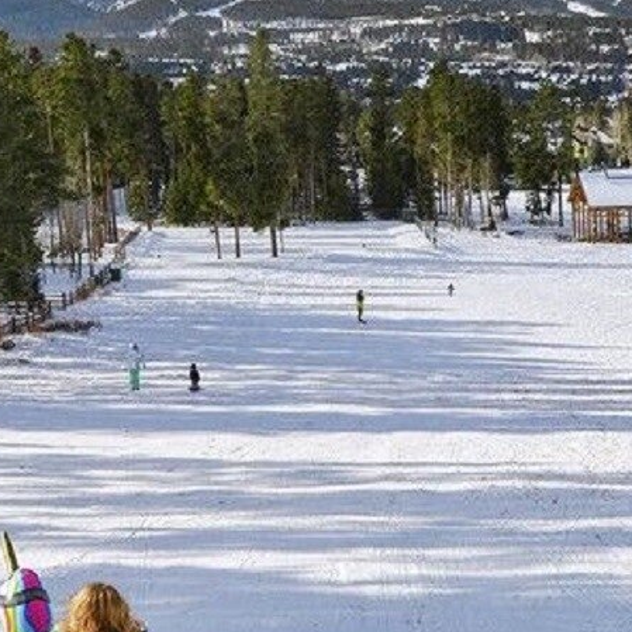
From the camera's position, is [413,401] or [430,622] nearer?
[430,622]

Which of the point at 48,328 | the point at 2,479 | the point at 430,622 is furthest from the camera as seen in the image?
the point at 48,328

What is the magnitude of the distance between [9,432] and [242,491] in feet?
24.5

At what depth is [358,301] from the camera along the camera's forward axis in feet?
149

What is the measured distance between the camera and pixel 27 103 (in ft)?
179

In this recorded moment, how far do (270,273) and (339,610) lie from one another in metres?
49.3

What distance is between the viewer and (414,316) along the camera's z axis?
48207mm

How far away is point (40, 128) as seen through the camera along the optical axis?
6167 centimetres

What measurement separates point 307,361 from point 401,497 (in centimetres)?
1701

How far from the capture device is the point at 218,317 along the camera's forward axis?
154ft

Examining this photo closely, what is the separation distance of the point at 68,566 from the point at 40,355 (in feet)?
69.7

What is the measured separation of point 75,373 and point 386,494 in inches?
609

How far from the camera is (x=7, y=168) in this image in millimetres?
40396

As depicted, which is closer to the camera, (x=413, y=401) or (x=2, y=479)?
(x=2, y=479)

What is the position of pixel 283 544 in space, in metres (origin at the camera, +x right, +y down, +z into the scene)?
(-0.46, 3.21, 16.83)

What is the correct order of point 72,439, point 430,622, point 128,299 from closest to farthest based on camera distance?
1. point 430,622
2. point 72,439
3. point 128,299

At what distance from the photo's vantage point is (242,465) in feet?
74.2

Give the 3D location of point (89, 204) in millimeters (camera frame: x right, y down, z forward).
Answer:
(-13015, -6382, 68402)

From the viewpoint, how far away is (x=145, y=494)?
2000 centimetres

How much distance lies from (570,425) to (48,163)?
109 ft

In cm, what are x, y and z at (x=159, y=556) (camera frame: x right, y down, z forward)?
(-210, 323, 1598)

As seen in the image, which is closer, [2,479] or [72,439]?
[2,479]

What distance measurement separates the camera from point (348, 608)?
1382 centimetres
